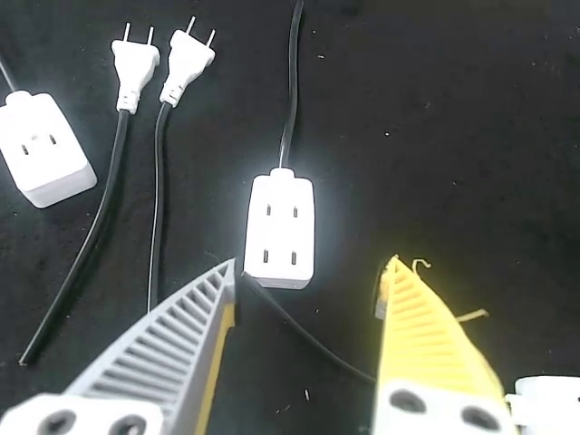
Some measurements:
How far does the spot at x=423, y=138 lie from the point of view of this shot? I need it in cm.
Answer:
24.8 centimetres
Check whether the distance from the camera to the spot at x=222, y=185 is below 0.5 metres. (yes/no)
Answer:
Yes
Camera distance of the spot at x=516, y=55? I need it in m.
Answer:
0.293 metres
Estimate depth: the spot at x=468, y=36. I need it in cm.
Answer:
29.7 centimetres
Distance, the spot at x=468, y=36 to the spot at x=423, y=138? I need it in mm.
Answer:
107 millimetres
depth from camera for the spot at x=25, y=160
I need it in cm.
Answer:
17.3 centimetres
